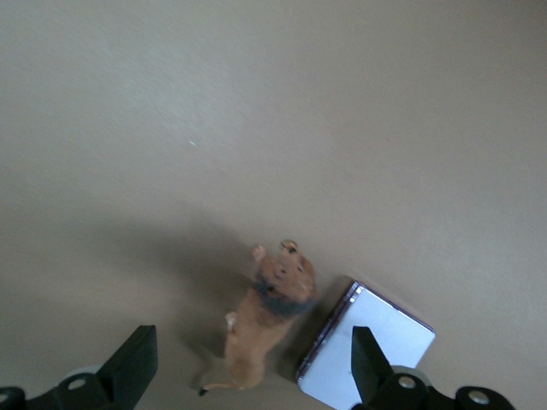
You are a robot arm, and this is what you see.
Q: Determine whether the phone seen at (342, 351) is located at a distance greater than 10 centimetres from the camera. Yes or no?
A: yes
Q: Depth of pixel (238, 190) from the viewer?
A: approx. 22.2 centimetres
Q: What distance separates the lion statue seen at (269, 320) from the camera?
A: approx. 17.6 centimetres
